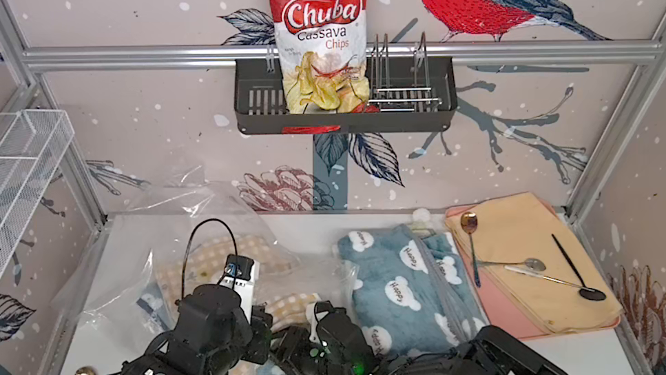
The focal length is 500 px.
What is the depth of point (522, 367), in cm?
56.3
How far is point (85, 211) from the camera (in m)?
1.226
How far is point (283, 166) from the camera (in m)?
1.201
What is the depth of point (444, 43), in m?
0.976
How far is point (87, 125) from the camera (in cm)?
108.8
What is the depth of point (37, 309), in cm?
102.6
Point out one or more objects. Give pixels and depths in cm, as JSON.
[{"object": "red cassava chips bag", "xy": [319, 14], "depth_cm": 83.1}, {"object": "beige folded cloth", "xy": [530, 249], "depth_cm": 116.0}, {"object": "silver spoon", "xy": [535, 264], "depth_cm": 112.6}, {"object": "rainbow metallic spoon", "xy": [469, 221], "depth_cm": 118.7}, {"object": "black spoon", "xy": [585, 292], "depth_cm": 106.6}]
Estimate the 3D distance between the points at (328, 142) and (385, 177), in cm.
17.6
